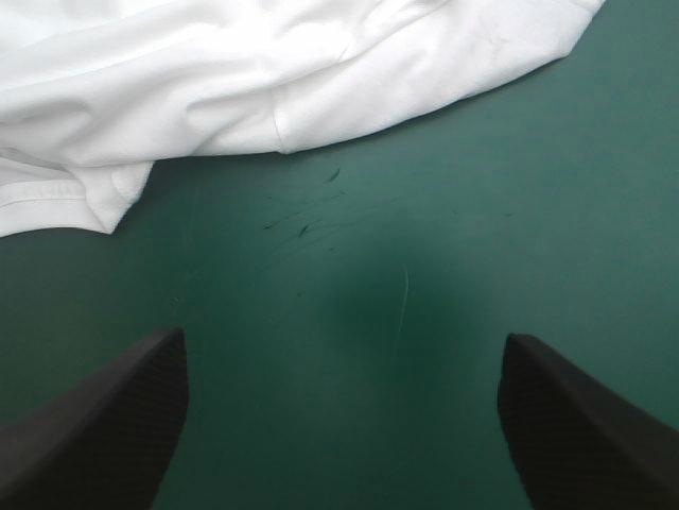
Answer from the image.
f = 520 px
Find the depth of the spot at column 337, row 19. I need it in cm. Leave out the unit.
25.6
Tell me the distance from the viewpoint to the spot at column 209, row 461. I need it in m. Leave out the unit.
0.270
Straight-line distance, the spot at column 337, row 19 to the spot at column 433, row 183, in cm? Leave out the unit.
9.3
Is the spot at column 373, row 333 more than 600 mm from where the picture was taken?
no
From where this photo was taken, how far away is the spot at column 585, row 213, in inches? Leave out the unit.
10.2
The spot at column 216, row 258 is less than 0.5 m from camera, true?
yes
